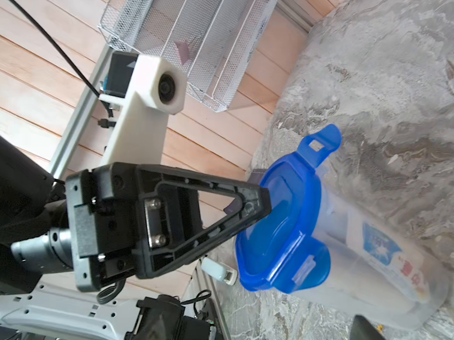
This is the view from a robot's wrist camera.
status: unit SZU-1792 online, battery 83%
Question: Which way, and how far, should the hand shift sideways to be centered on the spot @ [379, 248]? A rough figure will do. Reply in plain English.
Answer: The side-to-side move that centers the gripper on the spot @ [379, 248] is 8 centimeters right.

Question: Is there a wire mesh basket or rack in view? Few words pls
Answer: Yes, near the top.

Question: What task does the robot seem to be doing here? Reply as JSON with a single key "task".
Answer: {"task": "reaching for or gripping a plastic container with a blue lid"}

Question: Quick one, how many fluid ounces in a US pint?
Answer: 16 fluid ounces

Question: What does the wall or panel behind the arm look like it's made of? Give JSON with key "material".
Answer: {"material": "wood planks, or something that looks like them"}

Question: Question for the scene: gripper goes 10 centimeters ahead in its facing direction — is the spot @ [379, 248] still beyond it? Return a boolean.
Answer: false

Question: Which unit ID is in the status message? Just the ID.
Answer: SZU-1792

